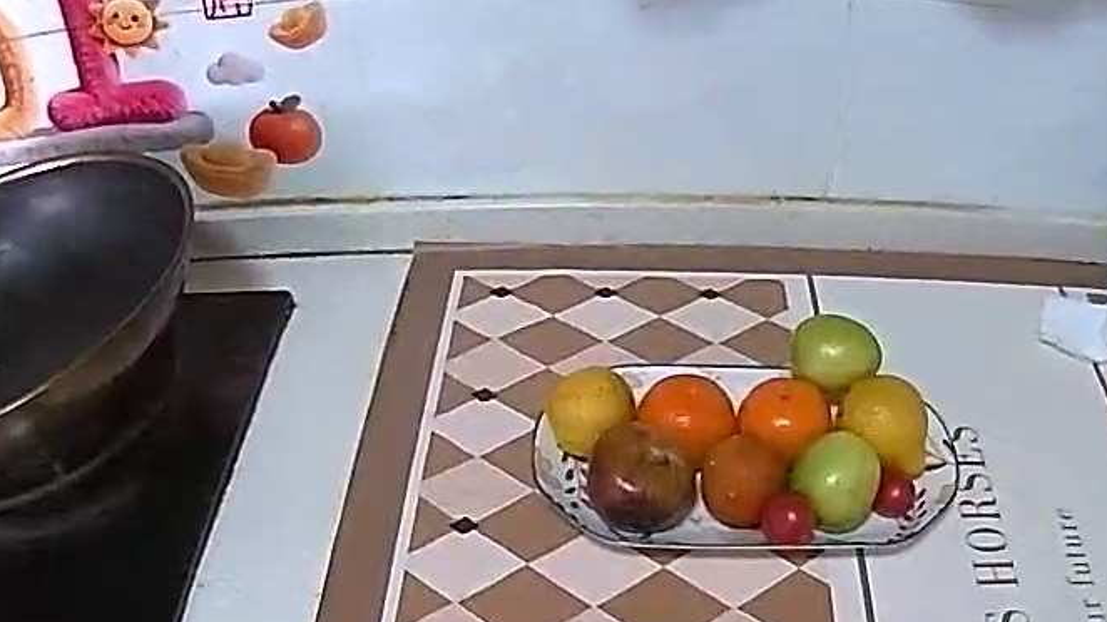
Query: Given that the dark red apple won't move, must the fruit plate @ (905,534) go left or right to reach it?
Result: left
Query: Estimate the width of the dark red apple: is it below 30 millimeters? (yes/no)
Result: no
